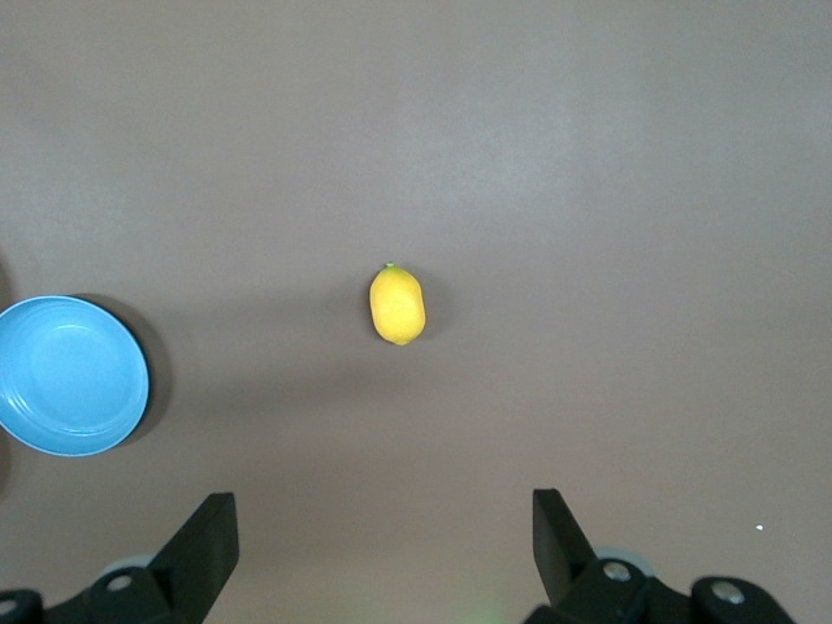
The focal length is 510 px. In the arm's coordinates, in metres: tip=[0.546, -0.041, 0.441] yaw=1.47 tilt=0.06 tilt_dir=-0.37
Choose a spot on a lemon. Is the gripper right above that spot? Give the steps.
Lemon: at (397, 306)
Spot straight below the gripper: (410, 309)
Error right in the image ≈ -0.014 m
Error up in the image ≈ 0.004 m
Image right, in the arm's axes = (cos(yaw), sin(yaw)) = (cos(1.47), sin(1.47)) = (0.101, 0.995)
Image up, in the arm's axes = (-sin(yaw), cos(yaw)) = (-0.995, 0.101)
Move = error right × image right + error up × image up = -0.014 × (0.101, 0.995) + 0.004 × (-0.995, 0.101) = (-0.005, -0.014) m
Target = tip + move = (0.546, -0.041) + (-0.005, -0.014) = (0.541, -0.055) m
Distance to move = √((-0.005)² + (-0.014)²) = 0.015 m
Lined up (within 0.02 m)? 0.015 < 0.02, so yes
